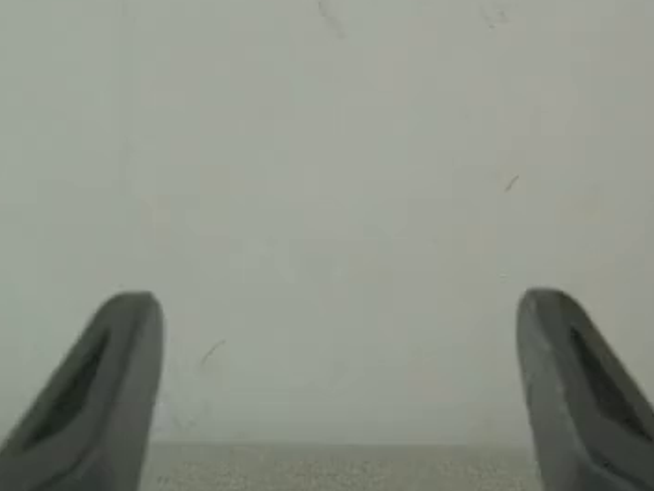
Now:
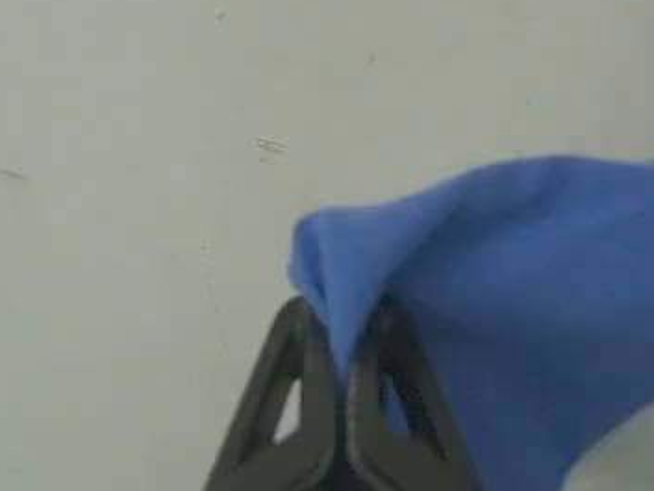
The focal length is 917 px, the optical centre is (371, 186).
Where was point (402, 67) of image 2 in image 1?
out of view
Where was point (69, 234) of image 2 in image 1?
out of view
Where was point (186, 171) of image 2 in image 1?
out of view
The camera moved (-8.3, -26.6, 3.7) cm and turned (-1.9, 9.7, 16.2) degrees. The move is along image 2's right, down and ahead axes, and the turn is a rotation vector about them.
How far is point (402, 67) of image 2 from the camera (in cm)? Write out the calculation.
Same point in image 1: out of view, so can't triangulate
Depth ≈ 45.2 cm
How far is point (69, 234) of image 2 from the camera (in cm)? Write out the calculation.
Same point in image 1: out of view, so can't triangulate
Depth ≈ 43.9 cm
